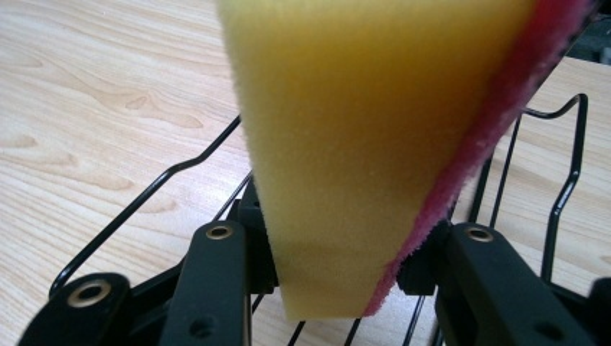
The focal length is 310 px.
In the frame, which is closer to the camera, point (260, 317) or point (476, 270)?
point (476, 270)

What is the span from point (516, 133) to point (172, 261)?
0.733ft

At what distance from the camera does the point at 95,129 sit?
0.708 ft

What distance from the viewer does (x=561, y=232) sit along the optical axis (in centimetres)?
16.5

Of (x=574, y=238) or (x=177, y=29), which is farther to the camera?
(x=177, y=29)

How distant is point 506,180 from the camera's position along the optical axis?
0.603 feet

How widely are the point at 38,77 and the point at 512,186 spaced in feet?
1.153

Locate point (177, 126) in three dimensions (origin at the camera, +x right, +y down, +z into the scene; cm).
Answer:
(-8.7, -3.2, 21.5)

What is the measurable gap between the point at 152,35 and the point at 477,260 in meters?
0.310

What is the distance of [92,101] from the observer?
0.232m

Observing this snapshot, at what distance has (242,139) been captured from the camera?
0.206 m

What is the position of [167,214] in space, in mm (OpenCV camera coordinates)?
(-78, 23, 177)

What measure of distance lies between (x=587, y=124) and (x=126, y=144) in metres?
0.307

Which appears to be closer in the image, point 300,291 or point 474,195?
point 300,291

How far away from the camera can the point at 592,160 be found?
19.1 cm

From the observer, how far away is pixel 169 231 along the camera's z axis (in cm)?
17.1

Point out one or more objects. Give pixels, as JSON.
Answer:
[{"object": "sponge", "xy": [353, 144]}]

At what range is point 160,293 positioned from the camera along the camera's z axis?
0.217 ft
